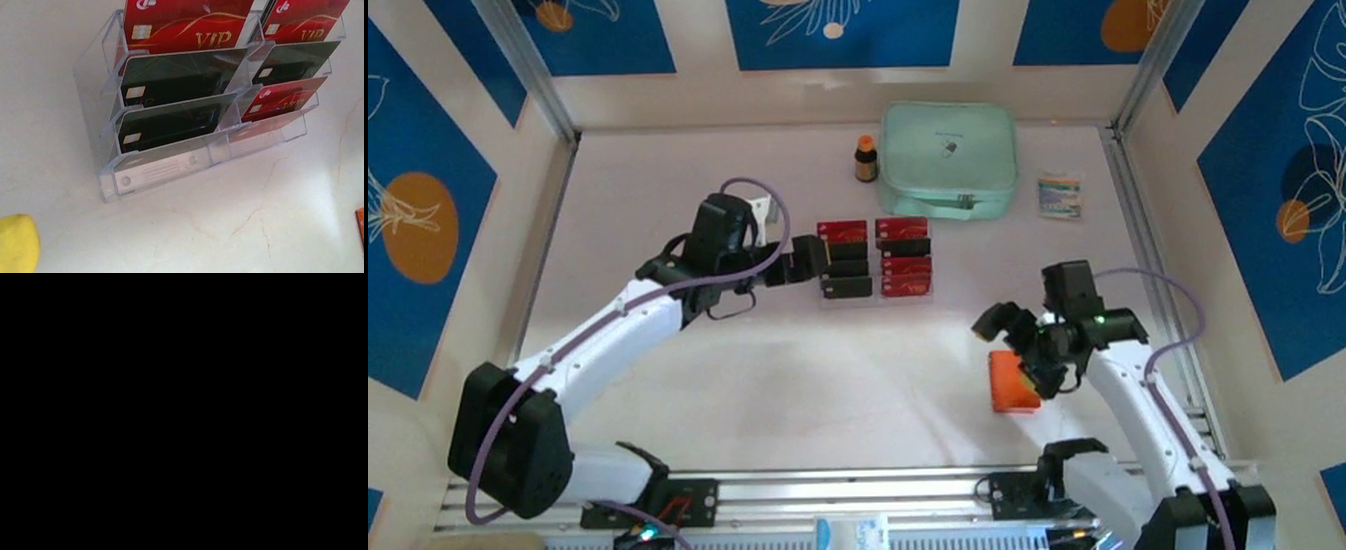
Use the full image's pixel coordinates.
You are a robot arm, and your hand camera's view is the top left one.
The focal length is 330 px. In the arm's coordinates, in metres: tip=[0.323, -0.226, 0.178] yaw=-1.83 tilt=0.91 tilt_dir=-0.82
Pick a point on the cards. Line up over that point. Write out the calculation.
Cards: pixel (185, 24)
Going straight down, the gripper lands at: (69, 215)
Error right in the picture ≈ 0.032 m
Error up in the picture ≈ 0.107 m
Picture right, in the arm's axes = (cos(yaw), sin(yaw)) = (cos(-1.83), sin(-1.83)) = (-0.256, -0.967)
Picture up, in the arm's axes = (-sin(yaw), cos(yaw)) = (0.967, -0.256)
Move = error right × picture right + error up × picture up = 0.032 × (-0.256, -0.967) + 0.107 × (0.967, -0.256) = (0.095, -0.058) m
Goal = tip + move = (0.323, -0.226) + (0.095, -0.058) = (0.418, -0.284) m
Distance to move = √(0.095² + (-0.058)²) = 0.111 m
Lined up before the move (within 0.02 m)? 0.111 ≥ 0.02, so no
